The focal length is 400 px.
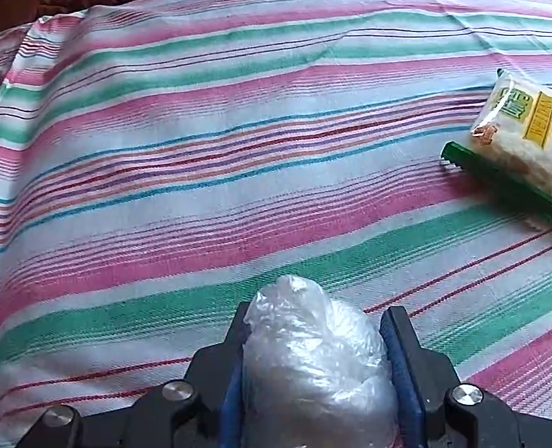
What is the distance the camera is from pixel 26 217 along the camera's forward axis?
0.518ft

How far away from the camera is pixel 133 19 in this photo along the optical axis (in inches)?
10.57

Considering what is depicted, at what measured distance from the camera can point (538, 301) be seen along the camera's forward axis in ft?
0.417

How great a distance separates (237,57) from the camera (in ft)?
0.747

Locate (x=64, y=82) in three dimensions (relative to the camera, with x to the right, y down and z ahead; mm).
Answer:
(-139, -89, 223)

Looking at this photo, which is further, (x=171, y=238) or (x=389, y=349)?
(x=171, y=238)

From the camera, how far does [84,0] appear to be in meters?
0.350

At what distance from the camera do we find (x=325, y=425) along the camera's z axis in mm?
78

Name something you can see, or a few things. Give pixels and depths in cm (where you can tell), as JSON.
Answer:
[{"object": "crumpled clear plastic bag", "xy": [316, 414]}, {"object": "striped counter", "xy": [192, 172], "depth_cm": 16.9}]

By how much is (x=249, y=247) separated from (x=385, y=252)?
5.0 centimetres

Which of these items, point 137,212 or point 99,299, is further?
point 137,212

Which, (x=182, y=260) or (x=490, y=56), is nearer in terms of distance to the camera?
(x=182, y=260)

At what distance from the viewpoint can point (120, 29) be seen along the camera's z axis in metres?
0.261

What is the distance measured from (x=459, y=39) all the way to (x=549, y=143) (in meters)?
0.143

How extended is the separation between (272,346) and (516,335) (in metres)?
0.090

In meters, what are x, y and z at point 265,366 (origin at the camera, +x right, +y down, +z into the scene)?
(-0.003, 0.032, 0.088)

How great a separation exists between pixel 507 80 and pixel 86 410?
0.836ft

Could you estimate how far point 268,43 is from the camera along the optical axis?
9.43 inches
